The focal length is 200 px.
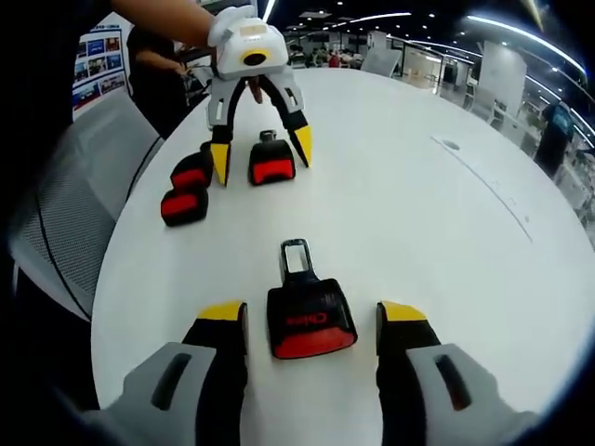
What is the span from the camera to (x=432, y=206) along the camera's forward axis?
199 mm

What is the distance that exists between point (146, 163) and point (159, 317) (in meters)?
0.356

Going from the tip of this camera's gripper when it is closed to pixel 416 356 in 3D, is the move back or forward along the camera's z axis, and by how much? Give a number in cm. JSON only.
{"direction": "back", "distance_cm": 7.3}

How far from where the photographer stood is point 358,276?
14.9 cm

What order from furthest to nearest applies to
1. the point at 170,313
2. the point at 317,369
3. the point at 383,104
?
the point at 383,104, the point at 170,313, the point at 317,369

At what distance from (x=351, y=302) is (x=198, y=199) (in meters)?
0.172

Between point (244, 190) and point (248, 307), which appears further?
point (244, 190)

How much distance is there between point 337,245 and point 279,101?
0.182 m

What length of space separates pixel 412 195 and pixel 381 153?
101 mm

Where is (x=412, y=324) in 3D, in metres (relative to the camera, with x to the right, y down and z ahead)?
(0.054, 0.054, 0.077)

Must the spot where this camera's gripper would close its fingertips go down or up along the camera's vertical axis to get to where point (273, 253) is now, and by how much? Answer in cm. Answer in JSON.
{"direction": "up", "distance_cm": 3.1}

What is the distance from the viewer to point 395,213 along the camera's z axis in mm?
194

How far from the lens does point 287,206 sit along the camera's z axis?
0.206m

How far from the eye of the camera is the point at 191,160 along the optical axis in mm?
221

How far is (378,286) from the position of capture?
0.464 feet

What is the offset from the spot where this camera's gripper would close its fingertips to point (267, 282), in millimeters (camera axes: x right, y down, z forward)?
(-33, -10, 23)

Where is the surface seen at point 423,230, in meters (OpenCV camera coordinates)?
(0.123, 0.013, 0.176)

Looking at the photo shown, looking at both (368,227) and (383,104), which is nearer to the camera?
(368,227)

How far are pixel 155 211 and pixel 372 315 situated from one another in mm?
279

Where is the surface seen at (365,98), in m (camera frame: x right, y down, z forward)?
(0.205, -0.394, 0.543)

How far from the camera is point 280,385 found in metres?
0.094

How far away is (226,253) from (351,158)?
0.685 ft

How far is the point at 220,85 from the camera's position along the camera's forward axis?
17.5 centimetres

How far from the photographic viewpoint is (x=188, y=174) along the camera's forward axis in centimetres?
20.7

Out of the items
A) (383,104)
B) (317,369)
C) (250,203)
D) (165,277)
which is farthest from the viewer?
(383,104)

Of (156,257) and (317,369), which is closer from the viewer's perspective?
(317,369)

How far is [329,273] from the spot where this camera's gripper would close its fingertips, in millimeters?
36
